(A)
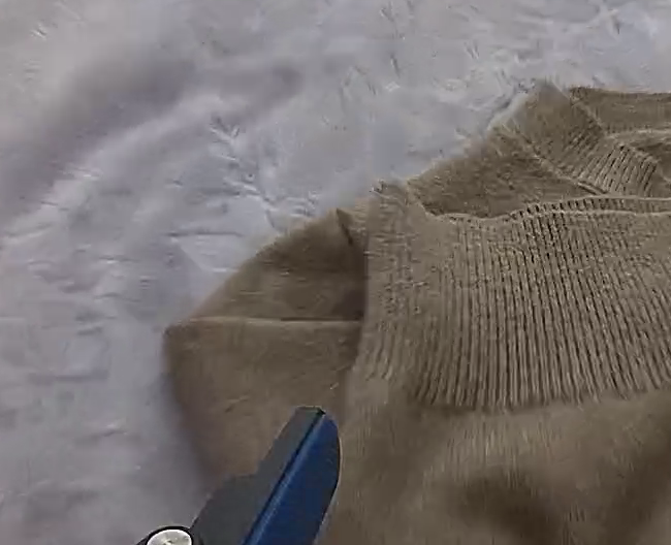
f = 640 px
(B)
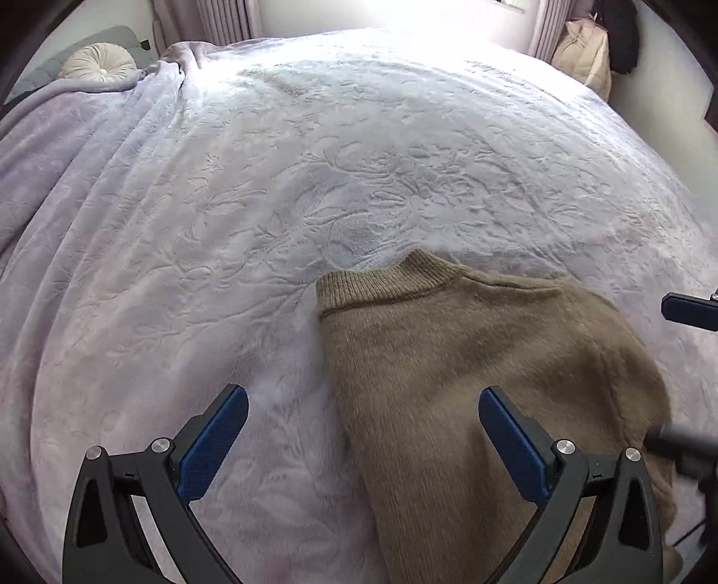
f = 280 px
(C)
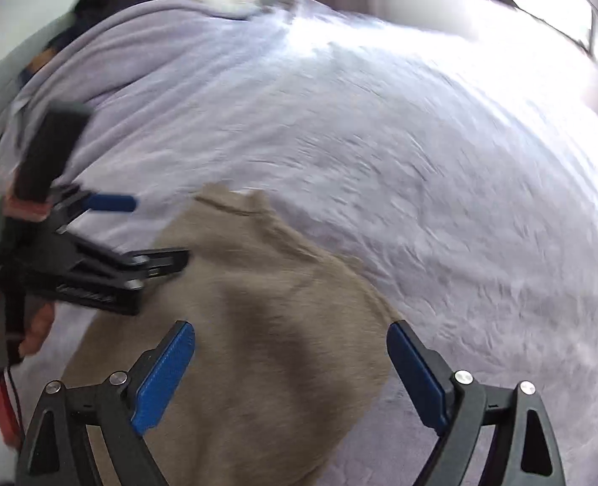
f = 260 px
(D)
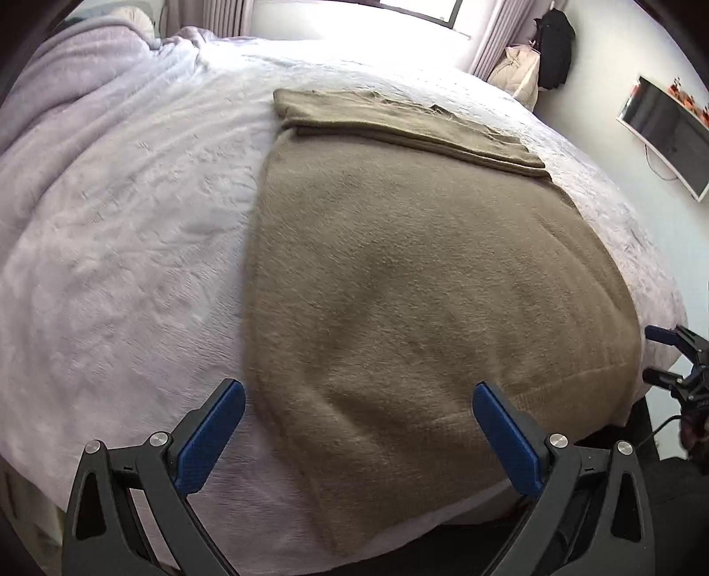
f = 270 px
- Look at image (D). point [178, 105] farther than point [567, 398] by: 14 centimetres
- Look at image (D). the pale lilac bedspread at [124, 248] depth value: 13 centimetres
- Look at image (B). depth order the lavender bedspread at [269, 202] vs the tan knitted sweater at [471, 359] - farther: The lavender bedspread
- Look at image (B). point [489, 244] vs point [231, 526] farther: Point [489, 244]
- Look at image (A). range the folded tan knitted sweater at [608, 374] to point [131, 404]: 13 centimetres
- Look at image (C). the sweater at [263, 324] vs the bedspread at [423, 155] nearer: The sweater
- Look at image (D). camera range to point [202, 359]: 12 centimetres
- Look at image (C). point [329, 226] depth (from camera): 22 centimetres
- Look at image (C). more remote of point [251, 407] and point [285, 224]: Point [285, 224]
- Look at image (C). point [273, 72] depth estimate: 48 centimetres
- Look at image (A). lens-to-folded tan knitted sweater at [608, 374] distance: 16 centimetres
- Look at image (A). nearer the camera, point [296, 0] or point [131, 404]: Point [131, 404]
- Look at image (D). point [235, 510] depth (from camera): 9 centimetres
